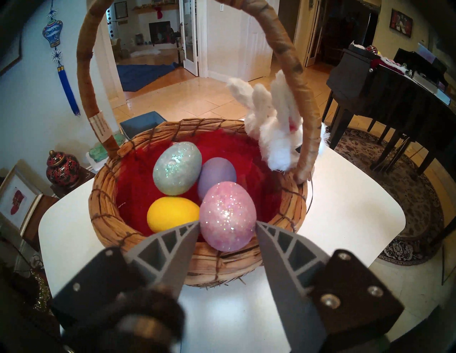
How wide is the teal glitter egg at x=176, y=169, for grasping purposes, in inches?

2.1

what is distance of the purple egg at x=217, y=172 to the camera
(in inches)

6.5

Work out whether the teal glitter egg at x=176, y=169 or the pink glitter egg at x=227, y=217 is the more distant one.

teal glitter egg

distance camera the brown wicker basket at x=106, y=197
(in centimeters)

16.2

